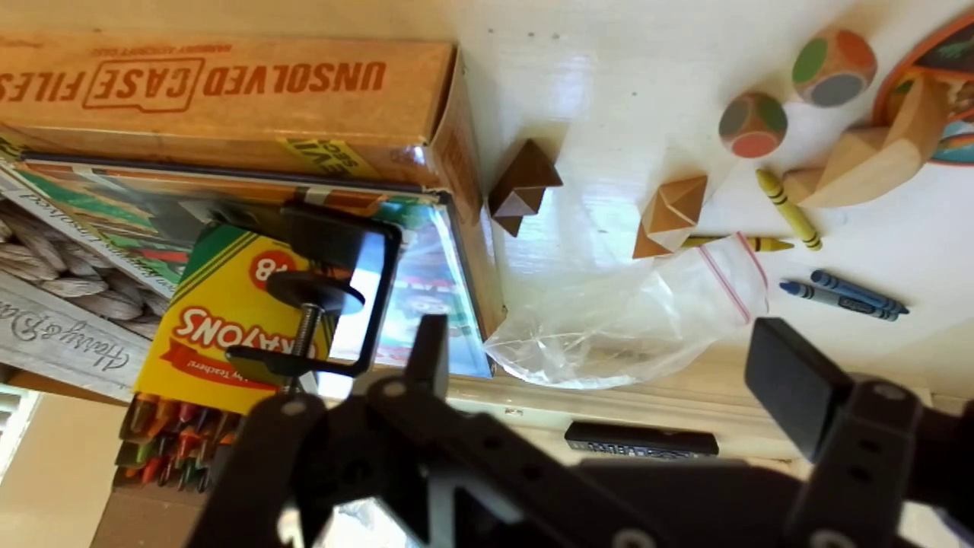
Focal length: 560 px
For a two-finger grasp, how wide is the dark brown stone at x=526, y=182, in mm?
25 millimeters
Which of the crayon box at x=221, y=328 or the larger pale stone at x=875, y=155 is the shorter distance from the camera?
the larger pale stone
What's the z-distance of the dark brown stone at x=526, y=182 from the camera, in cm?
27.6 centimeters
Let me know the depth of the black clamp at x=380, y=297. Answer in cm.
24.3 centimeters
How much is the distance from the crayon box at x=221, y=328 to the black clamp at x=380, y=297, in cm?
7.7 centimeters
